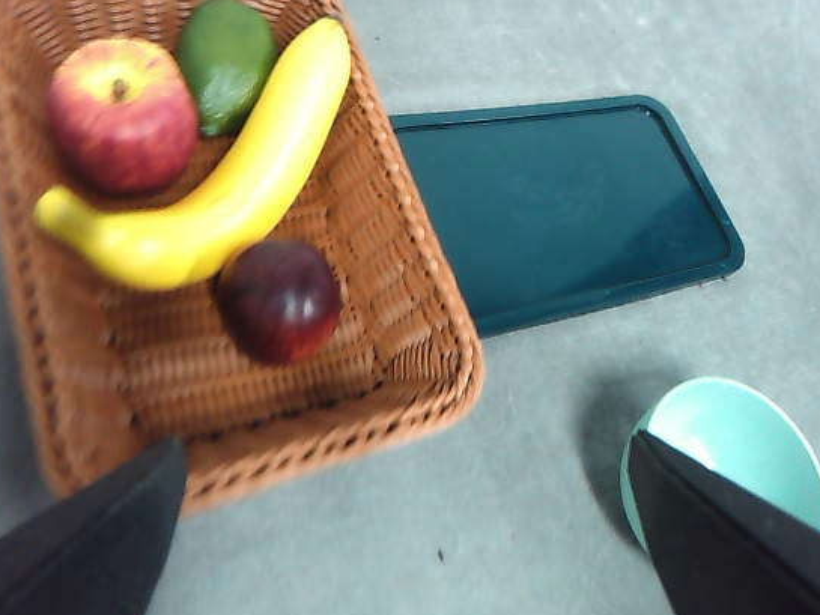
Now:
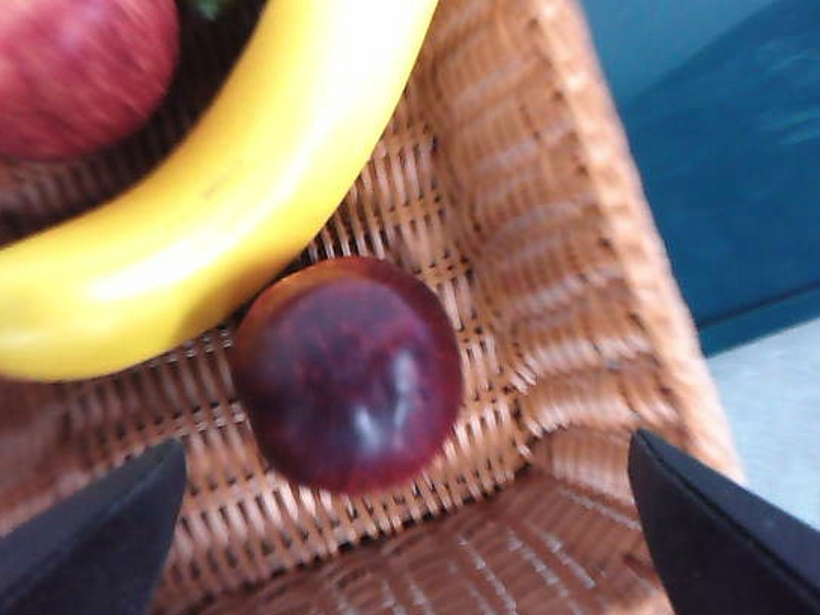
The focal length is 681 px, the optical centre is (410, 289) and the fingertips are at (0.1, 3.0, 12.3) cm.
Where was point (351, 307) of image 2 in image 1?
[283, 247]
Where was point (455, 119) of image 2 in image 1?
[339, 195]
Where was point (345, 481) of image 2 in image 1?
[275, 333]
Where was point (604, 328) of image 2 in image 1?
[415, 284]
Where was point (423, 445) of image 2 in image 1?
[319, 318]
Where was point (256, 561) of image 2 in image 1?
[220, 421]
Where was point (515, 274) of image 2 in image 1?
[371, 271]
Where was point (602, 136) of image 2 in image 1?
[408, 190]
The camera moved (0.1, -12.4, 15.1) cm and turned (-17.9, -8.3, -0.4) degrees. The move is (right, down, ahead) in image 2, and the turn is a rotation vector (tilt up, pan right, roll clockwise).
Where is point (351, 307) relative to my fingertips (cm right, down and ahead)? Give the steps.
Match in image 1: (283, 247)
Lens distortion: small
Without the rotation = (283, 247) rotated by (17.9, 8.3, 0.4) degrees = (380, 23)
Shift in y = 23 − 307 = -284 px
Pixels from centre = 23 − 289 = -266 px
Depth = (focal length × move down − pixels from centre × move ahead) / shift = (681 × (-12.4) − (-266) × 15.1) / (-284) = (-8444.4 − (-4016.6)) / (-284) = -4427.8 / (-284) = 15.6 cm
Right of the camera = (x − centre x) × depth / focal length = (351 − 410) × 15.6 / 681 = -1.4 cm
Down from the camera = (y − centre y) × depth / focal length = (307 − 289) × 15.6 / 681 = 0.4 cm
From the fingertips = (right, down, depth) − fingertips = (-1.4, 0.4, 15.6) − (0.1, 3.0, 12.3) = (-1.5, -2.6, 3.3) cm
Between the fingers? no
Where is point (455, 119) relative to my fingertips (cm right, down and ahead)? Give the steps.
Match in image 1: (339, 195)
Lens distortion: small
Without the rotation = (339, 195) rotated by (17.9, 8.3, 0.4) degrees = (438, -39)
Shift in y = -39 − 119 = -158 px
Pixels from centre = -39 − 289 = -328 px
Depth = (focal length × move down − pixels from centre × move ahead) / shift = (681 × (-12.4) − (-328) × 15.1) / (-158) = (-8444.4 − (-4952.8)) / (-158) = -3491.6 / (-158) = 22.1 cm
Right of the camera = (x − centre x) × depth / focal length = (455 − 410) × 22.1 / 681 = 1.5 cm
Down from the camera = (y − centre y) × depth / focal length = (119 − 289) × 22.1 / 681 = -5.5 cm
From the fingertips = (right, down, depth) − fingertips = (1.5, -5.5, 22.1) − (0.1, 3.0, 12.3) = (1.4, -8.5, 9.8) cm
Between the fingers? no
